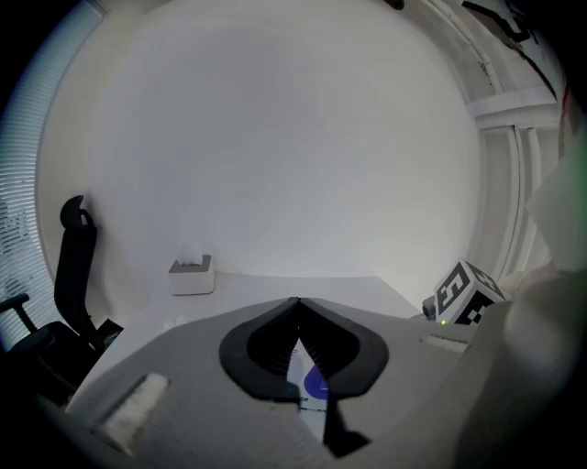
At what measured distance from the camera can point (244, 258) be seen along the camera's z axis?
443mm

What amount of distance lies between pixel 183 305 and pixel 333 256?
477 millimetres

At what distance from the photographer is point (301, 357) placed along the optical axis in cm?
18.2

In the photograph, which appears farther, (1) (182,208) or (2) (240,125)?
(1) (182,208)

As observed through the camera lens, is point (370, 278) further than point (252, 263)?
Yes

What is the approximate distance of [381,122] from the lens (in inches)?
14.97

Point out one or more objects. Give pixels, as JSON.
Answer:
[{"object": "pack", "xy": [310, 386]}]

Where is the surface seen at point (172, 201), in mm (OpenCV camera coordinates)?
(-405, -101, 364)

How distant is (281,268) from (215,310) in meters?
0.243

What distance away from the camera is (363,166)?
1.362 ft

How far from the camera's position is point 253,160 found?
373 millimetres

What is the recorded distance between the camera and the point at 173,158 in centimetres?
33.2

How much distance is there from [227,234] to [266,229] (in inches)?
4.98

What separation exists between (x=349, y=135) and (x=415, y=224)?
1.553ft

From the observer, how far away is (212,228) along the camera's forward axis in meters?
0.405

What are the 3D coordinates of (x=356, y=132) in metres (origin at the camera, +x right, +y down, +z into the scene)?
(0.204, -0.336, 0.383)

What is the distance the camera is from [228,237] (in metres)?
0.419

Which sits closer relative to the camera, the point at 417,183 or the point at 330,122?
the point at 330,122
